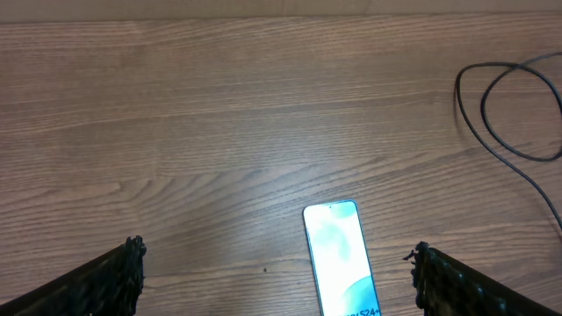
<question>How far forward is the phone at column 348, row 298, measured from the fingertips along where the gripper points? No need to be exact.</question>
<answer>Still 18 cm.</answer>
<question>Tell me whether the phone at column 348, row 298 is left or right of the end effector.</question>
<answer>Right, that's it.</answer>
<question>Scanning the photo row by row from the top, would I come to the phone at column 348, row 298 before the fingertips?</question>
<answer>No.</answer>
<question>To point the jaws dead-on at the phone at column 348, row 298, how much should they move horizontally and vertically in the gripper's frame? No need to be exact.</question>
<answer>It's 9 cm to the right and 25 cm down in the gripper's frame.</answer>
